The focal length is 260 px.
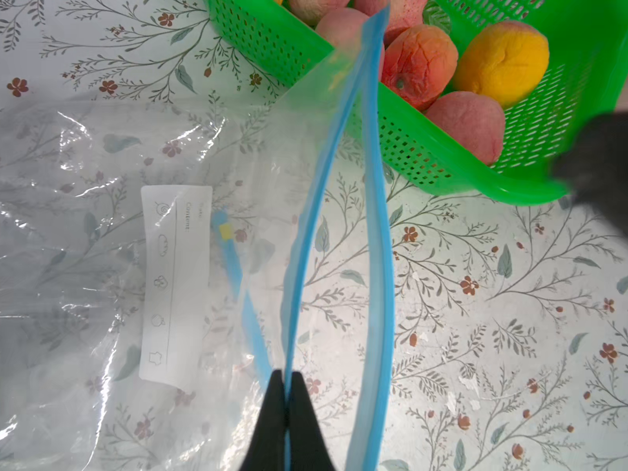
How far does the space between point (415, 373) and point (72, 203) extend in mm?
331

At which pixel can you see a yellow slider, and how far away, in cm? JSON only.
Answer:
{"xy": [225, 233], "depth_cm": 22.8}

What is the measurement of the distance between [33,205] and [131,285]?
10.3cm

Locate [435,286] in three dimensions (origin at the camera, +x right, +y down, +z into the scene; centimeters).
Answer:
(11.7, 4.7, 27.0)

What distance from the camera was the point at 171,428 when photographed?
0.646 feet

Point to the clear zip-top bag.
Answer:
(75, 245)

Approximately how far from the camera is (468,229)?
29.0 centimetres

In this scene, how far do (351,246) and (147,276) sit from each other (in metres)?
0.18

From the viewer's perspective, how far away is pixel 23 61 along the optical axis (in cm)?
21.4

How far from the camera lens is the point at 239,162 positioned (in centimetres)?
24.5

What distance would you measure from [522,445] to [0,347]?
44.6 centimetres

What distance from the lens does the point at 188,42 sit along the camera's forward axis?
25.4 cm

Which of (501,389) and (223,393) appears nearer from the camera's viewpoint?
(223,393)

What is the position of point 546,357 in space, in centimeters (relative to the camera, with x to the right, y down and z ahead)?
(22.8, 11.3, 28.3)

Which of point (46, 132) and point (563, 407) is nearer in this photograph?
point (46, 132)

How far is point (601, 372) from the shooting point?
11.60 inches

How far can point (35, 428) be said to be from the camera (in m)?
0.18

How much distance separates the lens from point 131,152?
0.735 feet

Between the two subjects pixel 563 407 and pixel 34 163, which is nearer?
pixel 34 163
